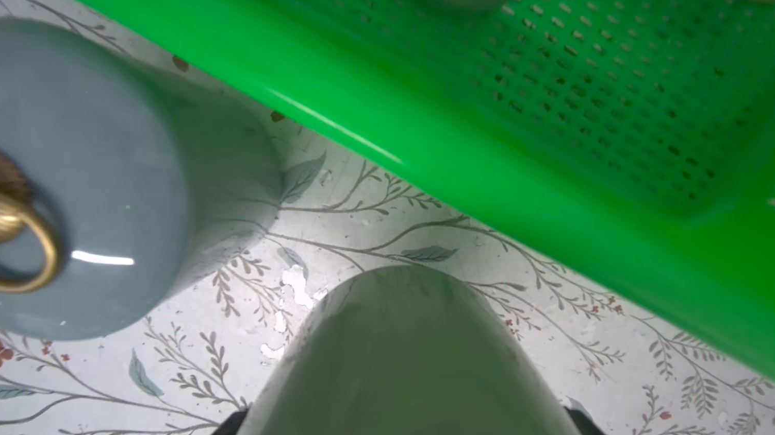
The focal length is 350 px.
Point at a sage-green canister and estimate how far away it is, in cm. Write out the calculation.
Pixel: (119, 168)
Edges: (98, 45), (98, 335)
Size in the image = 335 - 45 = 290 px
Real size ≈ 7.4 cm
Distance = focal length * real size / size in the image = 350 * 7.4 / 290 = 8.9 cm
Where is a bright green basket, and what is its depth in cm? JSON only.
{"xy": [666, 127], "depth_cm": 17.6}
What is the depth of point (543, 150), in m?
0.17
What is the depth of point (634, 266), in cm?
8.5
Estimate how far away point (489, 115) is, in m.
0.17
